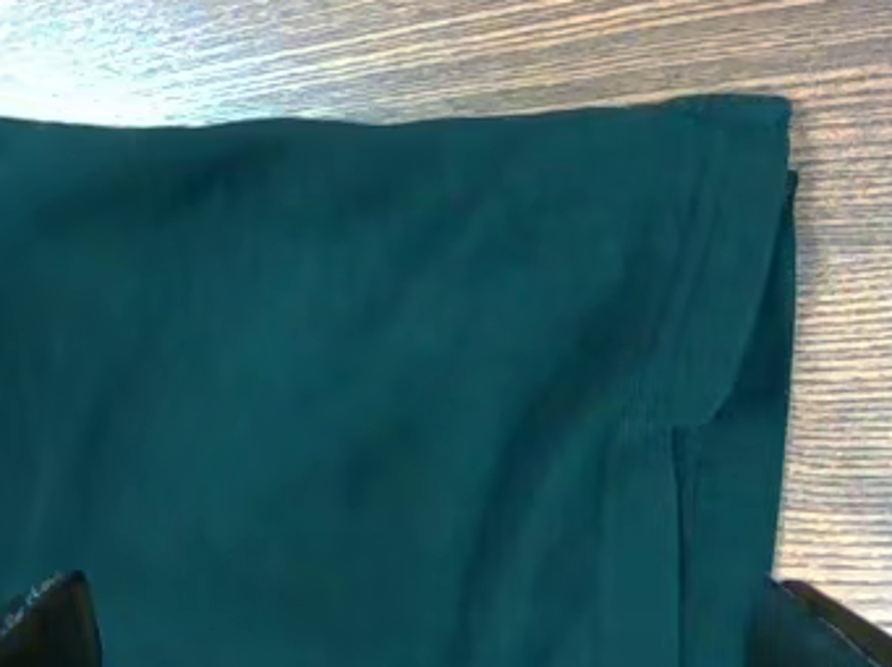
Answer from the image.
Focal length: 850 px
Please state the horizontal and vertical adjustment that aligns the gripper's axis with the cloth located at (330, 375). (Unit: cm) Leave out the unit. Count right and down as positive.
(-3.0, 3.9)
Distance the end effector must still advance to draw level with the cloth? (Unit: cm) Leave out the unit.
12.5
